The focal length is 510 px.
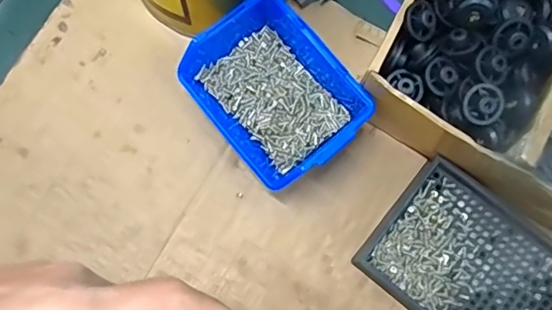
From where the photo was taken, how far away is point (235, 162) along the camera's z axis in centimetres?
35.5

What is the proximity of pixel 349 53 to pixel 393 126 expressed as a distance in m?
0.06

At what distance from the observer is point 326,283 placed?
1.115 feet

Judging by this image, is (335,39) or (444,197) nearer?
(444,197)

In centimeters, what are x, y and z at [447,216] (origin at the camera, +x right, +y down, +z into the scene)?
(11.2, 4.0, 33.5)

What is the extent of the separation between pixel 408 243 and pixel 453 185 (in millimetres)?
50

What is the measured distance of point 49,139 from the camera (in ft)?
1.16

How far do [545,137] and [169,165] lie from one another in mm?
232

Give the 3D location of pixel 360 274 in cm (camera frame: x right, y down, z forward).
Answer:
(5.6, 7.8, 34.0)

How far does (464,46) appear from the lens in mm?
304

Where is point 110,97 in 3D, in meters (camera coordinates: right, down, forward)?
(-0.116, -0.040, 0.361)

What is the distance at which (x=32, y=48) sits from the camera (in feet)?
1.20

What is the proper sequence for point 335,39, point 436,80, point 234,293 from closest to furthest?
point 436,80
point 234,293
point 335,39

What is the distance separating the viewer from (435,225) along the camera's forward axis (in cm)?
33.3

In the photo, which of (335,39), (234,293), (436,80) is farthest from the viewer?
(335,39)

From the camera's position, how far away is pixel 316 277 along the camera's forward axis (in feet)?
1.12

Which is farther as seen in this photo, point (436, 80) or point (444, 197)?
point (444, 197)

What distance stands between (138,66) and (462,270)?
0.26m

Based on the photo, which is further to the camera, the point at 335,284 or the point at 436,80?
the point at 335,284

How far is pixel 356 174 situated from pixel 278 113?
69 mm

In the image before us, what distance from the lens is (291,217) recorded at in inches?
13.71

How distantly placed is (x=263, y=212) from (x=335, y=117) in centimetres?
8.1

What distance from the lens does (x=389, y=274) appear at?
0.32 metres
